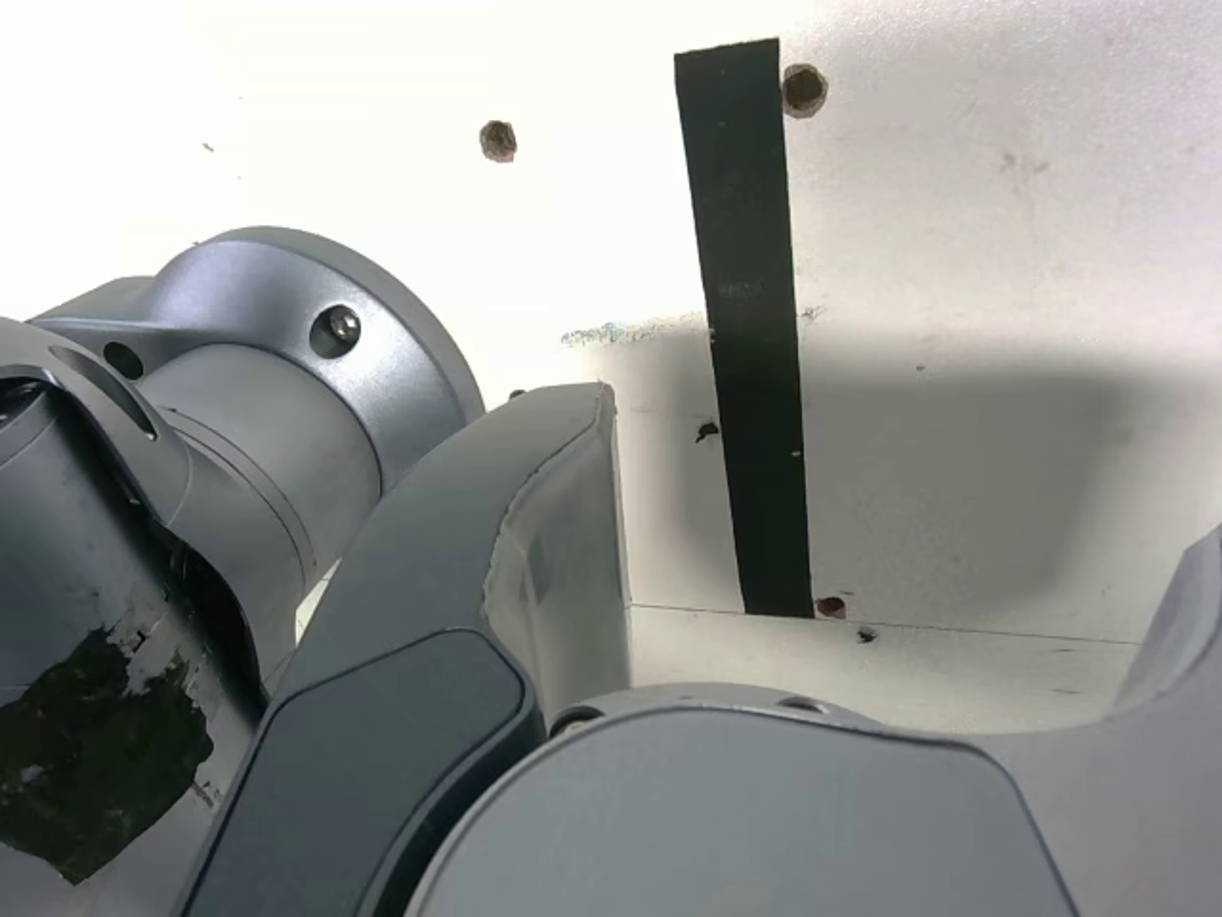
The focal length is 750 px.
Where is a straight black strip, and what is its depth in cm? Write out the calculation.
Location: (747, 327)
Opposite edges: (712, 333), (797, 326)
Size in the image = √((797 − 712)² + (333 − 326)²) = 85 px
Physical size ≈ 1.9 cm
Depth = focal length × physical size / size in the image = 750 × 1.9 / 85 = 16.8 cm
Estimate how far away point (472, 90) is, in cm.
15.7
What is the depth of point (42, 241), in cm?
21.6
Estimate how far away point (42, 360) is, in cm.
12.1
